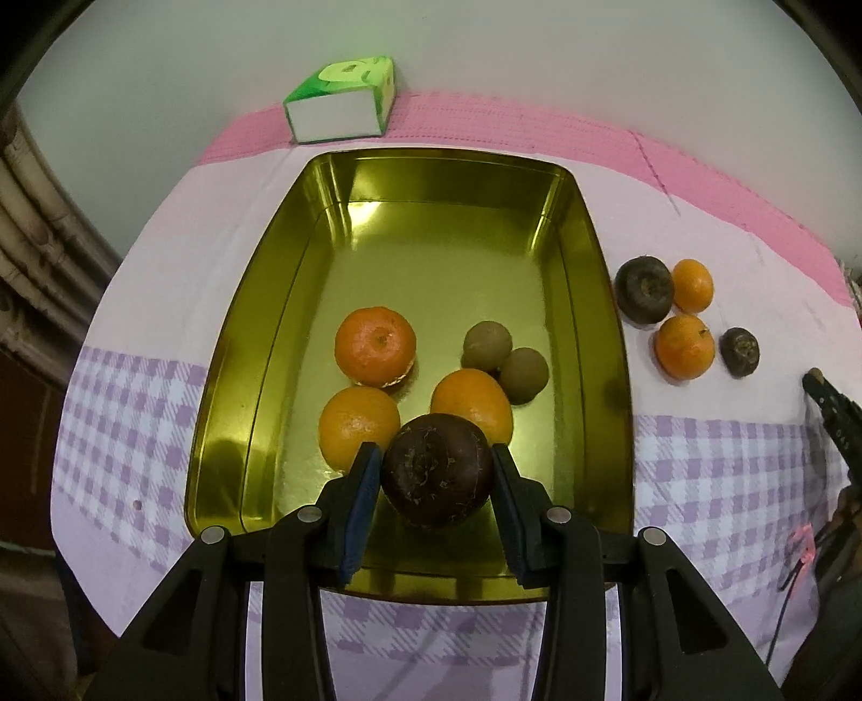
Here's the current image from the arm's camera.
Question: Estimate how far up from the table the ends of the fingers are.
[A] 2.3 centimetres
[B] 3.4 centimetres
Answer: A

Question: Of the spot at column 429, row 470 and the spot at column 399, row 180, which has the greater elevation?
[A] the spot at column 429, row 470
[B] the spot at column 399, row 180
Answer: A

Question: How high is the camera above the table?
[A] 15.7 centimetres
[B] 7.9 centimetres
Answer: A

